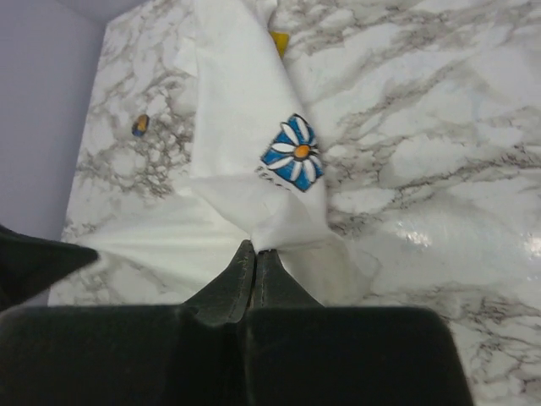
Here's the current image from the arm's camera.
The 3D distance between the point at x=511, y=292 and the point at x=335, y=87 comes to 27 cm.
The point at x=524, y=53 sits 28 cm from the camera.
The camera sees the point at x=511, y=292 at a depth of 25 cm.
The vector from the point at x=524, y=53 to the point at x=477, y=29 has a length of 5 cm.
